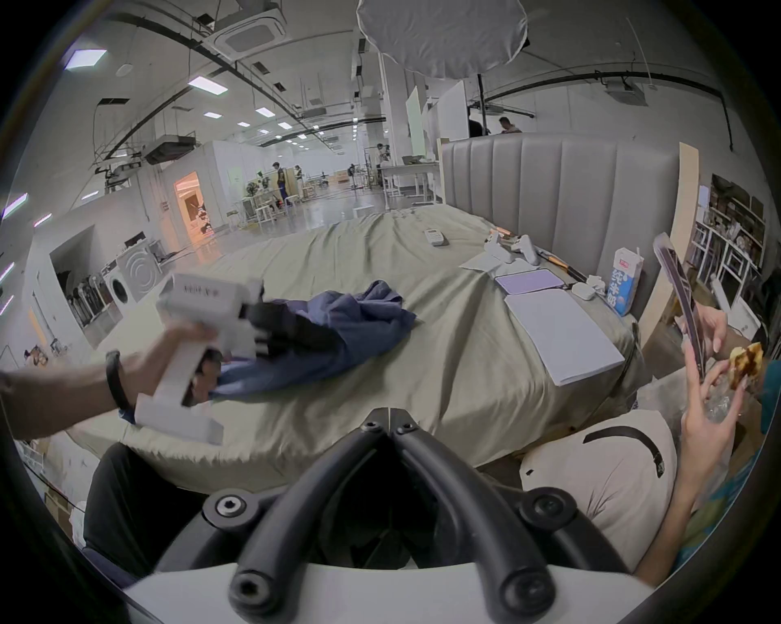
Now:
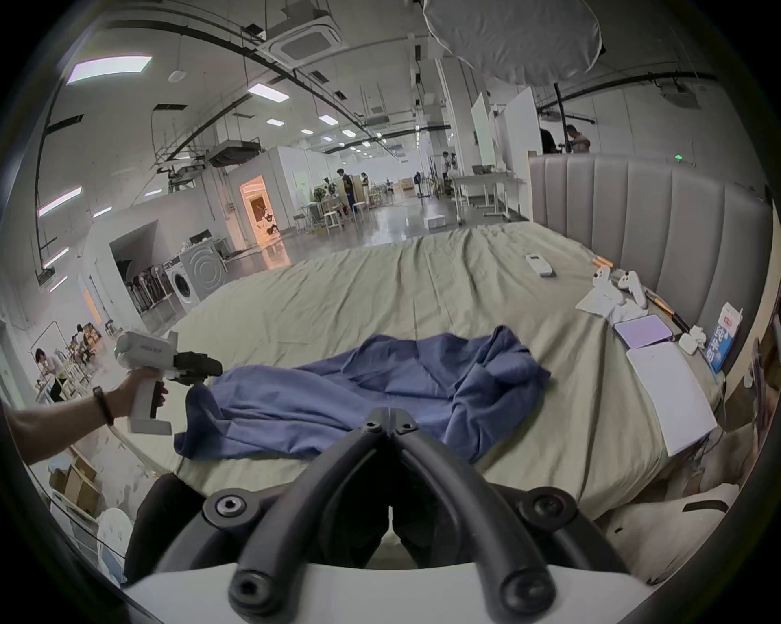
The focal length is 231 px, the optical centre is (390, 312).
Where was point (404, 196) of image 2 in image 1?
[338, 188]
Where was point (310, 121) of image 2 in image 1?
[248, 114]
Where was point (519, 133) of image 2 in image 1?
[447, 125]
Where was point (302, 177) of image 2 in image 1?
[236, 172]
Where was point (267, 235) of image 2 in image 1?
[201, 234]
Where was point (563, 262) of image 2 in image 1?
[460, 233]
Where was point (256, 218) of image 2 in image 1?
[189, 217]
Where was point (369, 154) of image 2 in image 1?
[306, 147]
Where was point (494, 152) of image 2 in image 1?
[424, 143]
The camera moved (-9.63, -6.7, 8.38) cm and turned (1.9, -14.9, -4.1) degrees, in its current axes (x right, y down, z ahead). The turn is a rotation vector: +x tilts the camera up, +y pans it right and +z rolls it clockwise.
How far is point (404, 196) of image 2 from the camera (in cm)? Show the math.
Same point in image 1: (338, 188)
Lens distortion: too large to triangulate
Depth by eye ≈ 665.7 cm
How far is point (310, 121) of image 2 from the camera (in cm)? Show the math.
Same point in image 1: (248, 114)
Lens distortion: too large to triangulate
Depth by eye ≈ 566.9 cm
